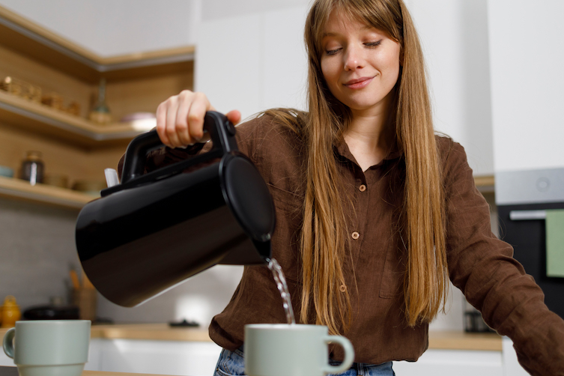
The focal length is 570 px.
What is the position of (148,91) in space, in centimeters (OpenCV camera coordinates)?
(-70, -51, 298)

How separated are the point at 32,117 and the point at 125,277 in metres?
2.01

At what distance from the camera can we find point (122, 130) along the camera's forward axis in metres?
2.67

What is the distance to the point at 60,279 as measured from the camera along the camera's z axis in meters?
2.78

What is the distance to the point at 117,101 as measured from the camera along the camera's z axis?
3059 mm

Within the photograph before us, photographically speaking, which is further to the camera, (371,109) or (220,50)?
(220,50)

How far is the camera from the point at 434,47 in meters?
2.15

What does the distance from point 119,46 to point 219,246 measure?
277cm

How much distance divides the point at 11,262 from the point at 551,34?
237cm

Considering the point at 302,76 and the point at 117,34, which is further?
the point at 117,34

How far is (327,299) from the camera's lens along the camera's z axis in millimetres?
927

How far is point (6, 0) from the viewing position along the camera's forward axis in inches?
99.8

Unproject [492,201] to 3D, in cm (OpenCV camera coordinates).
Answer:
(91, 6, 242)

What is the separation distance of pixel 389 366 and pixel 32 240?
2146 mm

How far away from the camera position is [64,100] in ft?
9.43

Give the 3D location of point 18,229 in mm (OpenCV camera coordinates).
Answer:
(-1193, 188, 2569)

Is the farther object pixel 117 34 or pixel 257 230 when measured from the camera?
pixel 117 34

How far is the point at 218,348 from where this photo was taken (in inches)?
80.4

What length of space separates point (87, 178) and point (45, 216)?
0.36m

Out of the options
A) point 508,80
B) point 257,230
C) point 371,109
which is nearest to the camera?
point 257,230

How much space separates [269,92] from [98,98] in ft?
3.70

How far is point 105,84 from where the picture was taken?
309cm

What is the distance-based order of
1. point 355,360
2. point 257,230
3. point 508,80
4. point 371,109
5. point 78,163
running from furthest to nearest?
point 78,163
point 508,80
point 371,109
point 355,360
point 257,230
